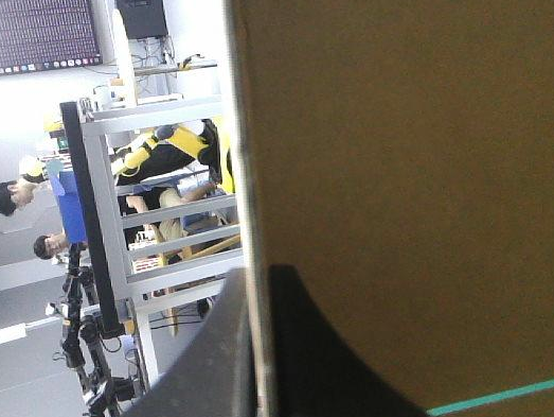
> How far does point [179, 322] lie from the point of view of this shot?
318 cm.
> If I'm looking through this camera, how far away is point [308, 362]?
8 cm.
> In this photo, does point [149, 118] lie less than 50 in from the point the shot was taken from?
Nope.
